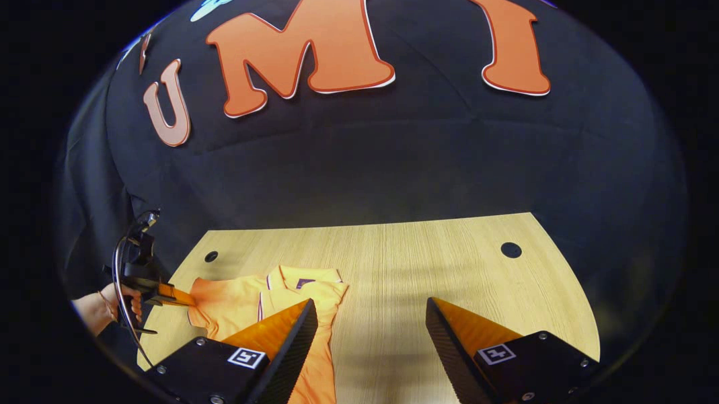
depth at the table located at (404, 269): 16.0in
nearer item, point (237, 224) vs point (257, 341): Point (257, 341)
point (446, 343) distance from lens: 3.3in
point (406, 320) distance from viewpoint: 11.7in
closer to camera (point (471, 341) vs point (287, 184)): Point (471, 341)
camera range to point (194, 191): 22.4in
